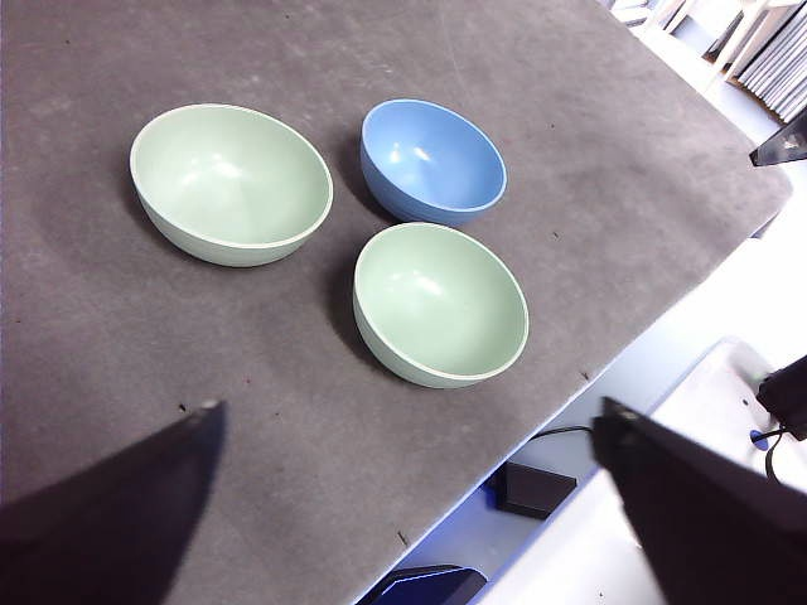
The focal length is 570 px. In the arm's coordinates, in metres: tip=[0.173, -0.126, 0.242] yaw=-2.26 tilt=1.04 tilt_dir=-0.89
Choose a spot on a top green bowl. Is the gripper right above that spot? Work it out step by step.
Top green bowl: pixel (231, 183)
Where the gripper would land: (271, 603)
Error right in the image ≈ -0.077 m
Error up in the image ≈ 0.289 m
Image right, in the arm's axes = (cos(yaw), sin(yaw)) = (cos(-2.26), sin(-2.26)) = (-0.636, -0.772)
Image up, in the arm's axes = (-sin(yaw), cos(yaw)) = (0.772, -0.636)
Move = error right * image right + error up * image up = -0.077 * (-0.636, -0.772) + 0.289 * (0.772, -0.636) = (0.272, -0.124) m
New position = tip + move = (0.173, -0.126) + (0.272, -0.124) = (0.445, -0.250) m
Length of the move = sqrt(0.272^2 + (-0.124)^2) = 0.299 m
Lined up (within 0.02 m)? 0.299 >= 0.02, so no
